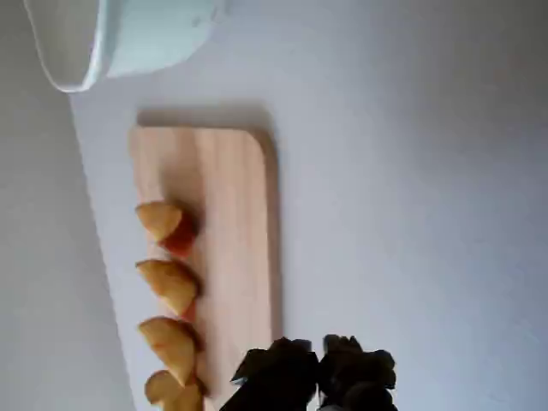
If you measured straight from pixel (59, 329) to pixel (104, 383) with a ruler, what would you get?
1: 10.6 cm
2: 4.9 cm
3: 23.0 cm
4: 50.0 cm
1
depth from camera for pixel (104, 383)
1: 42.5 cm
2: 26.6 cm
1
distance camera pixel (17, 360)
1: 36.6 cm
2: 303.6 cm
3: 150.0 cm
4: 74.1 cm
1
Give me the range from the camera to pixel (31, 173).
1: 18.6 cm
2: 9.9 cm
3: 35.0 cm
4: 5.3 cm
3
